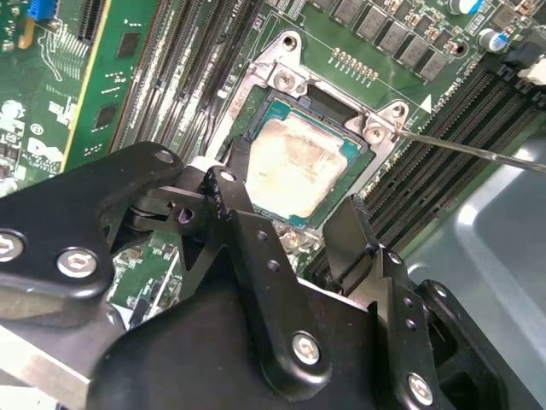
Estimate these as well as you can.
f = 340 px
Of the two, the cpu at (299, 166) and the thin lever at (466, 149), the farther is the cpu.
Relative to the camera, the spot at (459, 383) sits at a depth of 90mm.
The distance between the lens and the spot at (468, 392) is 87mm.
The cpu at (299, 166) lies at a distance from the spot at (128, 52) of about 82mm.
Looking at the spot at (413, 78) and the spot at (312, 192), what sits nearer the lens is the spot at (413, 78).
